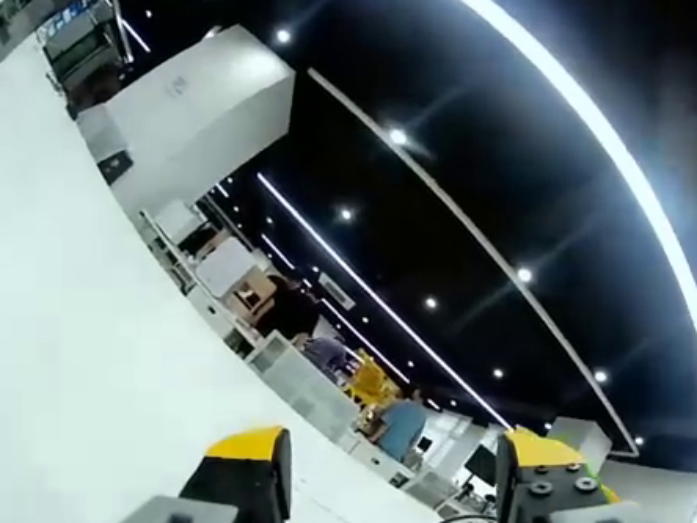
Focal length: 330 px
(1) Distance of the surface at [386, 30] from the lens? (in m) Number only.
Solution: 2.2
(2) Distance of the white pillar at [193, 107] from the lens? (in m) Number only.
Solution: 2.3
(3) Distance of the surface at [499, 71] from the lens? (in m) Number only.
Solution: 1.9
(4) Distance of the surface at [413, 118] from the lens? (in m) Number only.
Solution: 2.7
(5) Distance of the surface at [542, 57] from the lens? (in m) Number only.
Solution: 1.2
